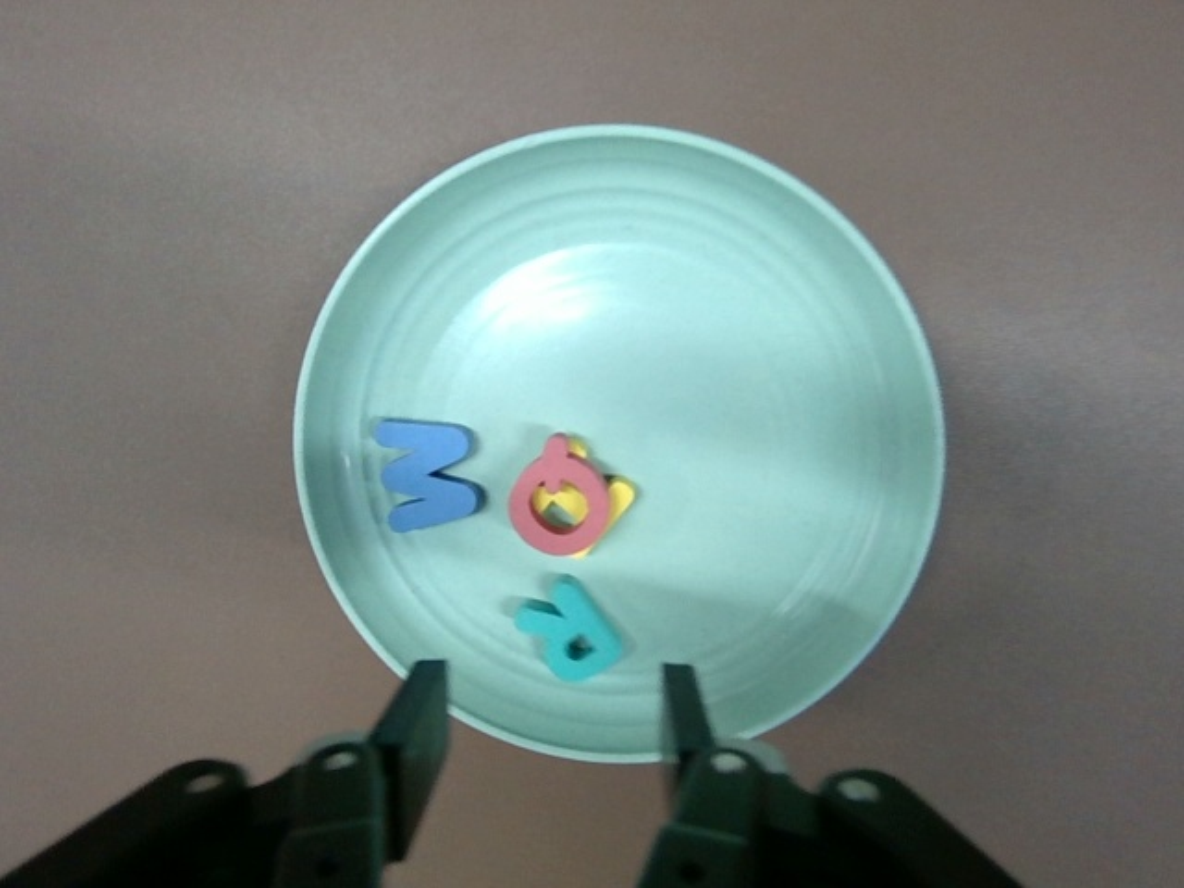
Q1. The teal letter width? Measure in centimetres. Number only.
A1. 2.6

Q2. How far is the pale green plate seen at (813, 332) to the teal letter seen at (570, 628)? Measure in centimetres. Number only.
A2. 12.6

